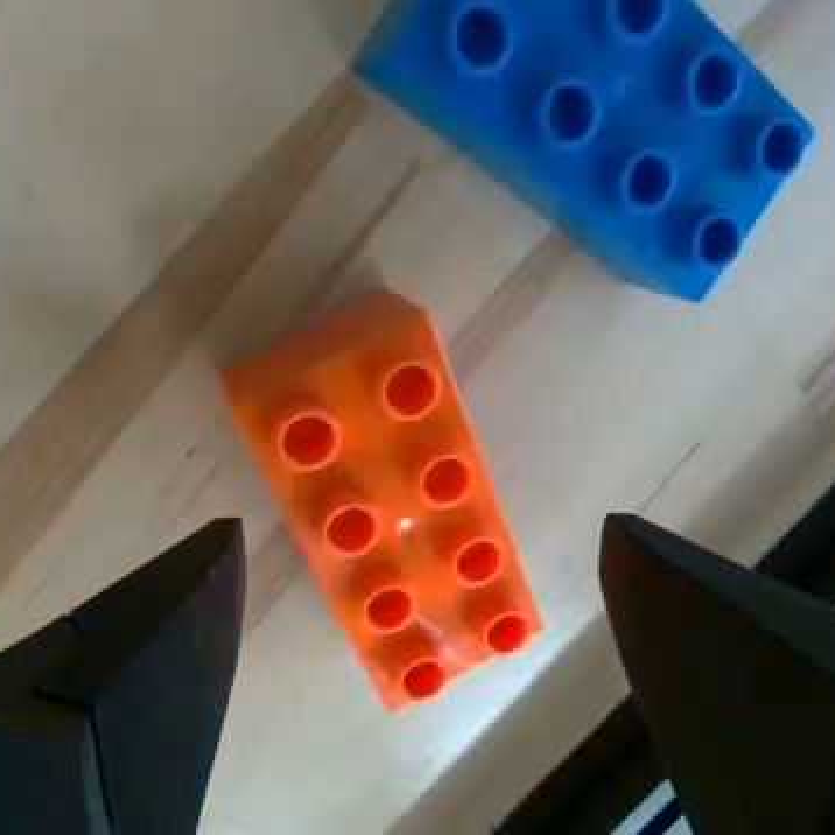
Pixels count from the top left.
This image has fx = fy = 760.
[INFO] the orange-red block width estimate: 1.2 inches
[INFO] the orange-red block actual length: 2.5 inches
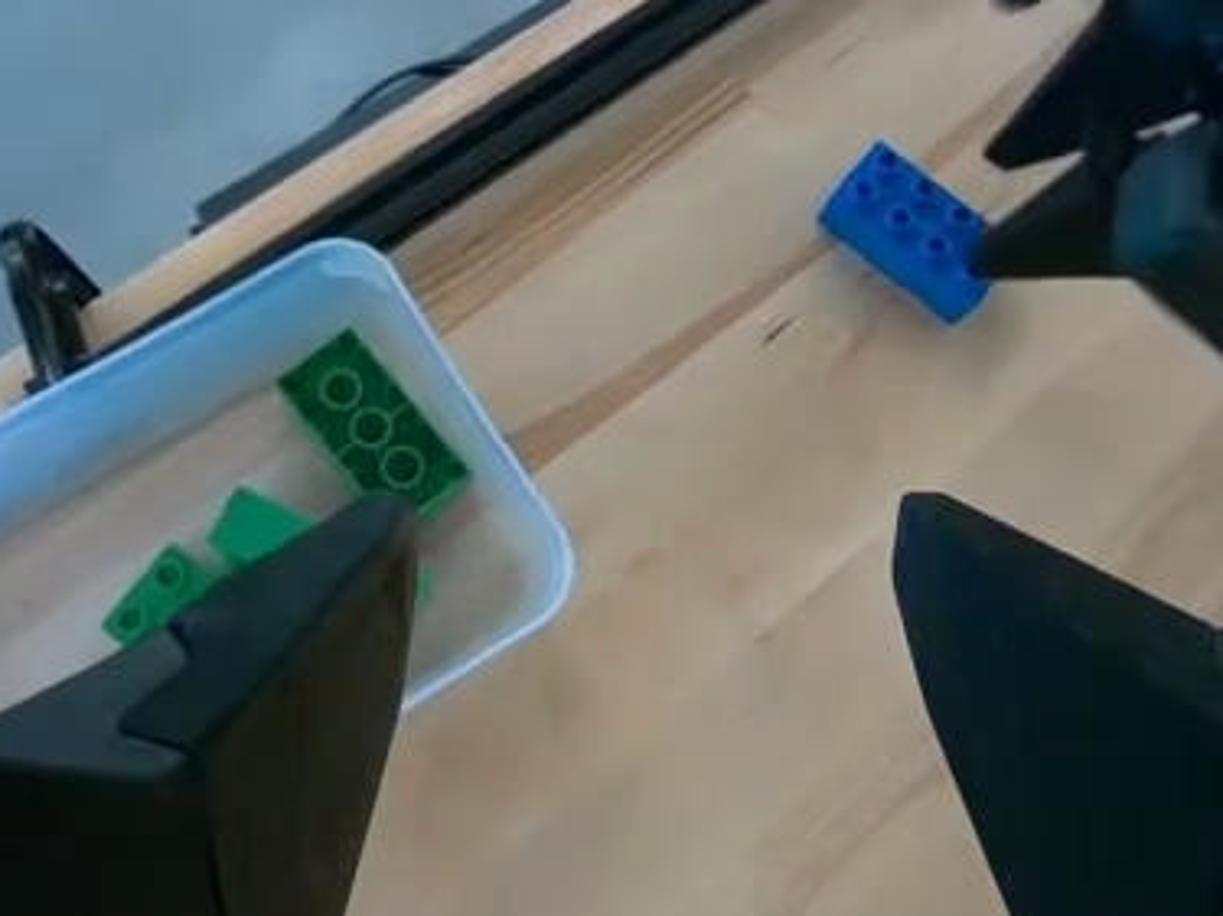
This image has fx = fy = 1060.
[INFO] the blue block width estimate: 1.5 inches
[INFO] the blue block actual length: 2.5 inches
